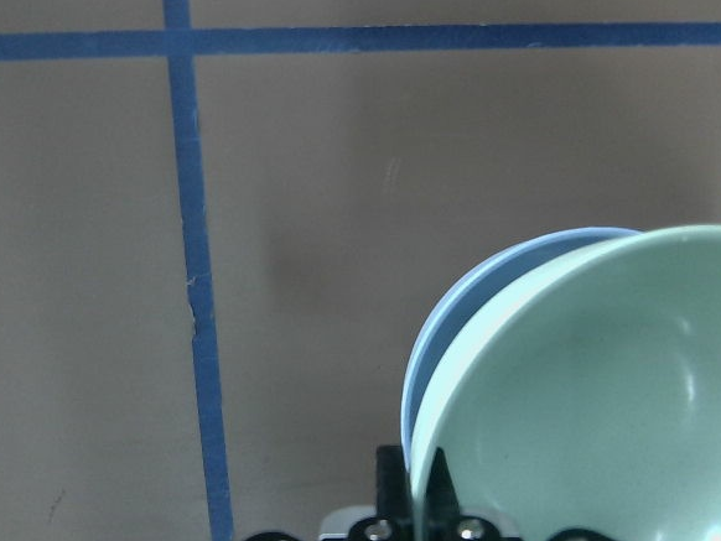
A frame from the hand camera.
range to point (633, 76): 24.4 cm.
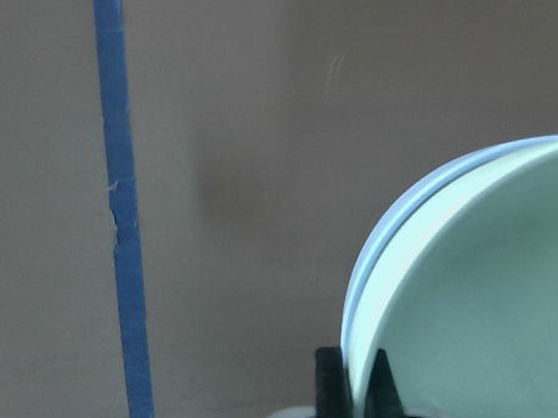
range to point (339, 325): 23.5 cm.
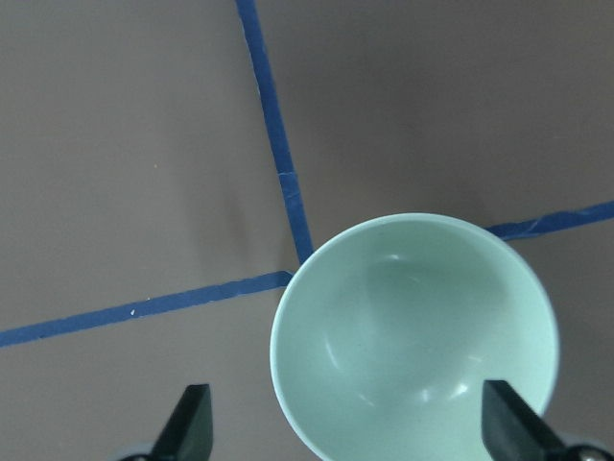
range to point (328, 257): 21.2 cm.
